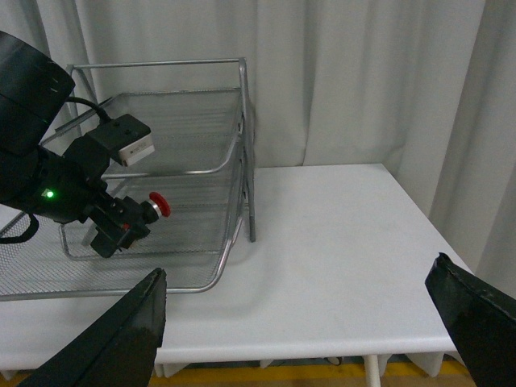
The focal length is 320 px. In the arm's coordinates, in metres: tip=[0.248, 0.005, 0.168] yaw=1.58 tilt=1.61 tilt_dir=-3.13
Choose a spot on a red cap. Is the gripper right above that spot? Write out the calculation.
Red cap: pixel (160, 205)
Where the gripper would land: below the image
Error right in the image ~ -0.126 m
Error up in the image ~ 0.247 m
Image right, in the arm's axes = (cos(yaw), sin(yaw)) = (cos(1.58), sin(1.58)) = (-0.009, 1.000)
Image up, in the arm's axes = (-sin(yaw), cos(yaw)) = (-1.000, -0.009)
Move = error right * image right + error up * image up = -0.126 * (-0.009, 1.000) + 0.247 * (-1.000, -0.009) = (-0.246, -0.128) m
Target = tip + move = (0.248, 0.005) + (-0.246, -0.128) = (0.002, -0.123) m
Length of the move = sqrt((-0.246)**2 + (-0.128)**2) = 0.277 m
Lined up (within 0.02 m)? 0.277 >= 0.02, so no
